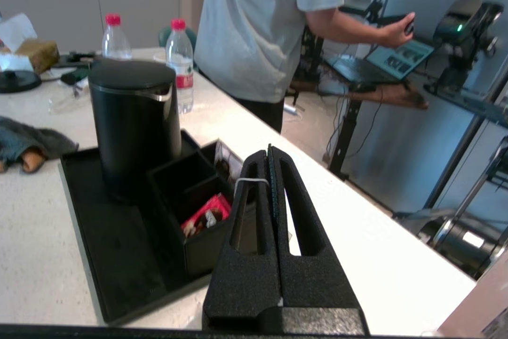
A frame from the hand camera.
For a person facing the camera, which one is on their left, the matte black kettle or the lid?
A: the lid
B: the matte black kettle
B
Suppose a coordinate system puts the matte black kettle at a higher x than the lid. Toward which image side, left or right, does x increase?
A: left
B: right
B
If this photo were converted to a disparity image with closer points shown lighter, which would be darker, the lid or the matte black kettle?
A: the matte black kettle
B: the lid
B
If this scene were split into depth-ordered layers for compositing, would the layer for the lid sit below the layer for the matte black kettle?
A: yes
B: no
A
